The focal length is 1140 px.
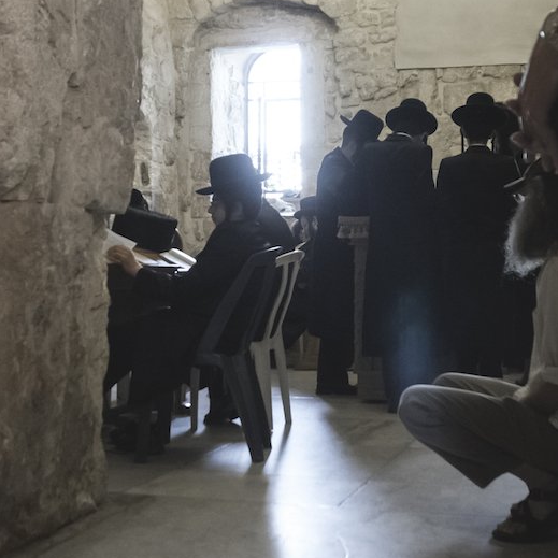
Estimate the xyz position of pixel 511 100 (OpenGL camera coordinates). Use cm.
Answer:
(20, 16, -100)

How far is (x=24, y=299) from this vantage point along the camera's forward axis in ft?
9.71

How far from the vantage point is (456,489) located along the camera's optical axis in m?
3.79

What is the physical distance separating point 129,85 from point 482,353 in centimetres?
282

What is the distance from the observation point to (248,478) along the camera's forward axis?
3975mm

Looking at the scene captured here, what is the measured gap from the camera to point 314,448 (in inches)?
179

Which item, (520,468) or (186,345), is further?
(186,345)

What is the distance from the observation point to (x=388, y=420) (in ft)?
17.4

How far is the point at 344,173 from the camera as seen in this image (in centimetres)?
597

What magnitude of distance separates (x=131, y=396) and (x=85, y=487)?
92 cm

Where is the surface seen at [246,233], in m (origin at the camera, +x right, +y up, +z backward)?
(-0.13, 0.18, -4.52)

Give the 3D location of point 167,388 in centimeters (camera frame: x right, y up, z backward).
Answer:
(-42, -41, -433)

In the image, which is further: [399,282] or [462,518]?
[399,282]

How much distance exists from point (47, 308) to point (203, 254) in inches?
56.1

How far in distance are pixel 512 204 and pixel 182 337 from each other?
6.80ft

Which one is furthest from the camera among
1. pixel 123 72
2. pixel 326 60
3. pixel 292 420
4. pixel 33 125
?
pixel 326 60

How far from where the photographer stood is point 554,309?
9.63 ft

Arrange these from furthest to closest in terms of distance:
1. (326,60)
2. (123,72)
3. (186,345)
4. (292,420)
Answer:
(326,60) → (292,420) → (186,345) → (123,72)

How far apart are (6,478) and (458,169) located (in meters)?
3.19

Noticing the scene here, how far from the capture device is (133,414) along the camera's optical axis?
15.4ft

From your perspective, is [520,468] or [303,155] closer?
[520,468]

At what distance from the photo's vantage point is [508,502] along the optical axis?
3.63 m

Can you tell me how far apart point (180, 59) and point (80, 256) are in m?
6.93
